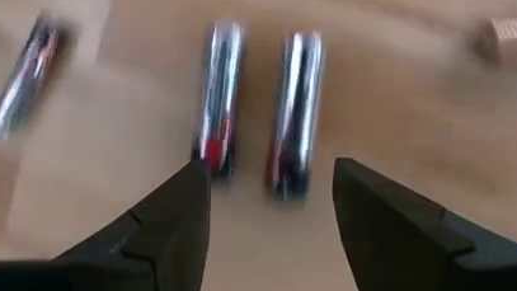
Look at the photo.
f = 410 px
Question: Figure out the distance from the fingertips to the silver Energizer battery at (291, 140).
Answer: 2.6 cm

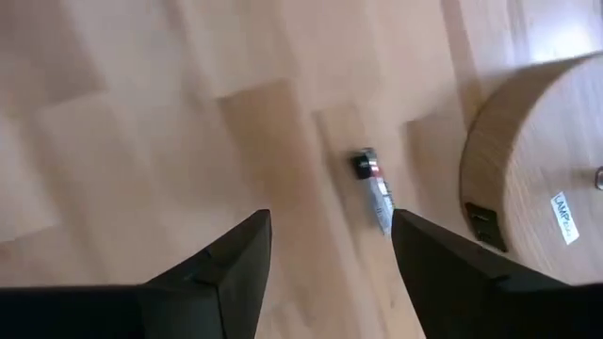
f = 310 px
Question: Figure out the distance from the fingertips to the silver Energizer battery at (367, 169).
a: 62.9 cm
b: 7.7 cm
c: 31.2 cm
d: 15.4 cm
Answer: b

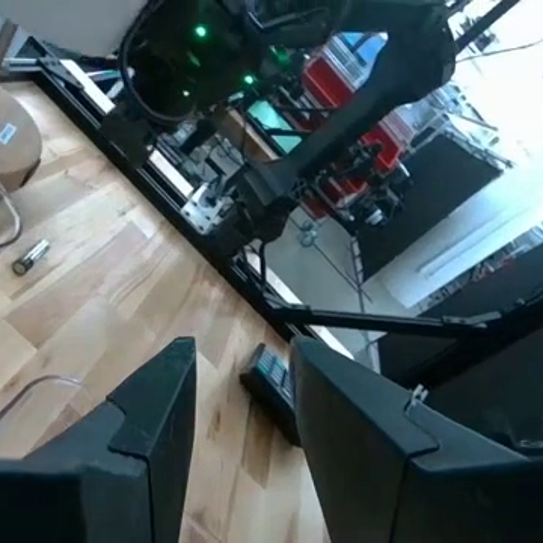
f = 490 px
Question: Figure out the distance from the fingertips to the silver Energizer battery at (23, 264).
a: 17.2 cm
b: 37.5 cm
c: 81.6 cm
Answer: b

